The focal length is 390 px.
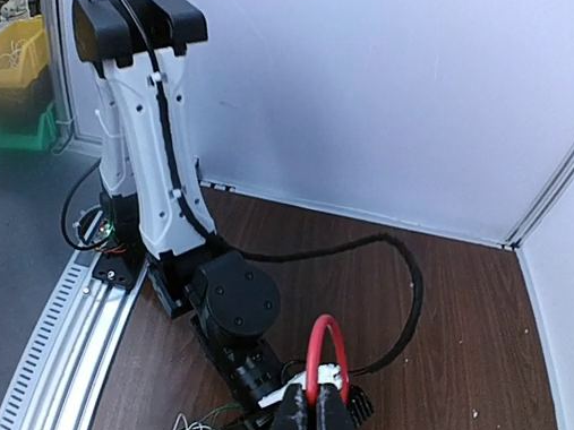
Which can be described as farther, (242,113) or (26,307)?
(242,113)

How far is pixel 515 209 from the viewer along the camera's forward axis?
73.4cm

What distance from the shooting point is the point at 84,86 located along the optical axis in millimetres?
642

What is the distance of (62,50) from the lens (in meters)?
0.589

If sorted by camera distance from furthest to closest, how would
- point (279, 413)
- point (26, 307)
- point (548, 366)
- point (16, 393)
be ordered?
point (548, 366)
point (26, 307)
point (16, 393)
point (279, 413)

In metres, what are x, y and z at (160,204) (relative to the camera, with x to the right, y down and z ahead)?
(-0.105, -0.008, 0.306)

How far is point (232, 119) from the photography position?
667mm

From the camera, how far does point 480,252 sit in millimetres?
712

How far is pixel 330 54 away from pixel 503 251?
539 millimetres

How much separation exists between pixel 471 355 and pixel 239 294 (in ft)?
1.509

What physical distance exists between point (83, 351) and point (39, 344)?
69 millimetres

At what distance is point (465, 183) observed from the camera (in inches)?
27.71

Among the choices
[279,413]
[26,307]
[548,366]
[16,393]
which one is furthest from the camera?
[548,366]

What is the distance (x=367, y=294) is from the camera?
60.7cm

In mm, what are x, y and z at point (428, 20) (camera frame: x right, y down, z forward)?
(209, -288, 493)

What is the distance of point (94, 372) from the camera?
1.445 feet

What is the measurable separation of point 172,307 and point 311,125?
42.4cm

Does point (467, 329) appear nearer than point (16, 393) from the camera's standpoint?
No

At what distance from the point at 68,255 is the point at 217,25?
1.424 ft

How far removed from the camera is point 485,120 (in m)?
0.598

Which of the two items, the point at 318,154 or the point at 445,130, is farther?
the point at 318,154

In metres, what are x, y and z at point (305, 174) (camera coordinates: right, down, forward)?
(0.035, -0.077, 0.736)

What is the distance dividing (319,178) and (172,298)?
0.456 m
